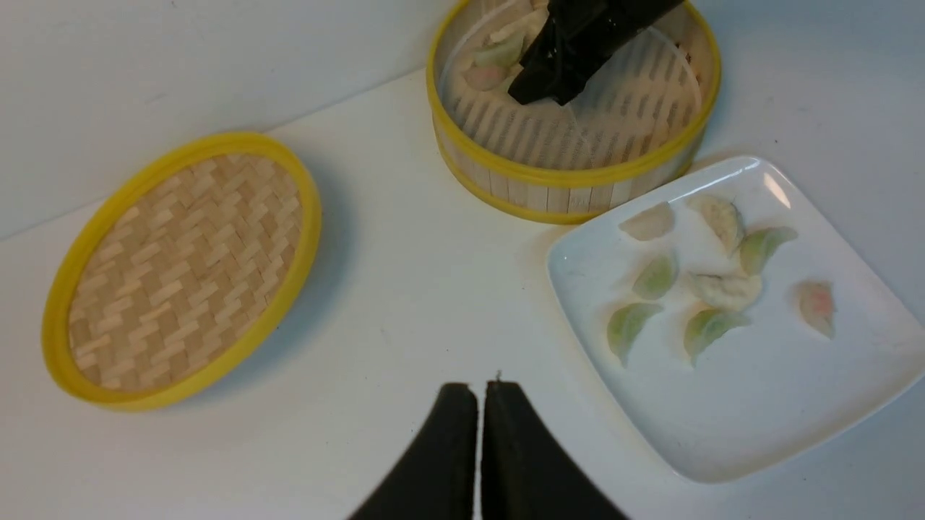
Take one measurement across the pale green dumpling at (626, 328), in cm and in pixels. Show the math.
Actual size: about 4.7 cm
Edges: (612, 351), (643, 303)
Size in pixels = sqrt((643 - 612)^2 + (351 - 303)^2) = 57 px
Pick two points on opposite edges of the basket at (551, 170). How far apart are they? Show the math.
Actual size: about 23.1 cm
Edges: (431, 110), (710, 114)
Size in pixels = sqrt((710 - 431)^2 + (114 - 110)^2) = 279 px
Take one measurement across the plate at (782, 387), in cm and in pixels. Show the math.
Actual size: about 22.9 cm
Edges: (655, 190), (819, 443)
Size in pixels = sqrt((819 - 655)^2 + (443 - 190)^2) = 302 px
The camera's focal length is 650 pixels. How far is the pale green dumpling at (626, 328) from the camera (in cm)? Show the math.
Distance = focal length * actual size / size in pixels = 650 * 4.7 / 57 = 53.6 cm
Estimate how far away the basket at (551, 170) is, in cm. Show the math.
Distance = focal length * actual size / size in pixels = 650 * 23.1 / 279 = 53.8 cm
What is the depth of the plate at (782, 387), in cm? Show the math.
Distance = focal length * actual size / size in pixels = 650 * 22.9 / 302 = 49.3 cm
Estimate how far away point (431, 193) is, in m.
0.60
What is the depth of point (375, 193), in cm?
60.9
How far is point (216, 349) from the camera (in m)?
0.49
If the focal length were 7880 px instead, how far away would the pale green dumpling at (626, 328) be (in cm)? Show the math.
Distance = focal length * actual size / size in pixels = 7880 * 4.7 / 57 = 649.8 cm
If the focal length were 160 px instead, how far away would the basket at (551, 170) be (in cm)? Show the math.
Distance = focal length * actual size / size in pixels = 160 * 23.1 / 279 = 13.2 cm
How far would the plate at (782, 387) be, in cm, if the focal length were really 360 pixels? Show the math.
Distance = focal length * actual size / size in pixels = 360 * 22.9 / 302 = 27.3 cm
